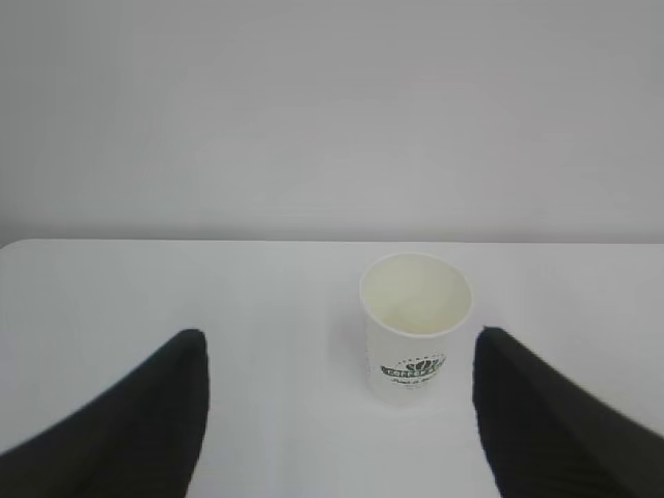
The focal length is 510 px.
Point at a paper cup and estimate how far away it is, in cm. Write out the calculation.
Pixel: (416, 298)
Edge pixels: (412, 253), (425, 393)
Size in the image = sqrt((425 - 412)^2 + (393 - 253)^2) = 141 px
Actual size ≈ 12.0 cm
Depth = focal length * actual size / size in the image = 510 * 12.0 / 141 = 43.4 cm
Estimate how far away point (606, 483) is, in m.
0.066
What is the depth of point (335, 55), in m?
0.493
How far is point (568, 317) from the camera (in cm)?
53.9
